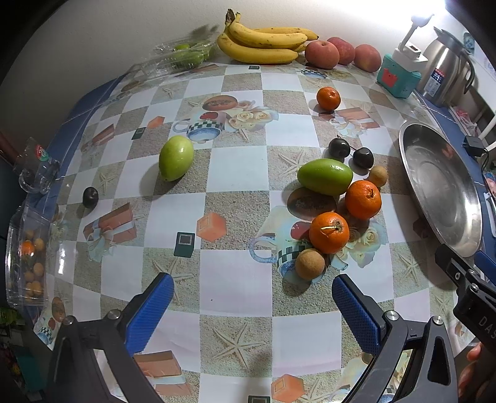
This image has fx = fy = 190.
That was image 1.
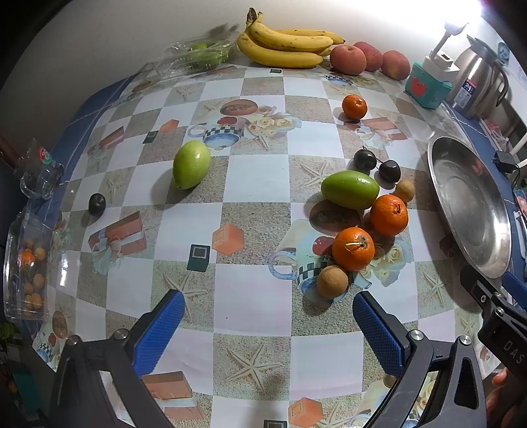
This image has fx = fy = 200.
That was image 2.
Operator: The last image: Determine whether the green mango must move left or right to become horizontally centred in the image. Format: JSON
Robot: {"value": "left"}
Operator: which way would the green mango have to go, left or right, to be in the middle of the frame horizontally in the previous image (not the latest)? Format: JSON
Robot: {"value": "left"}
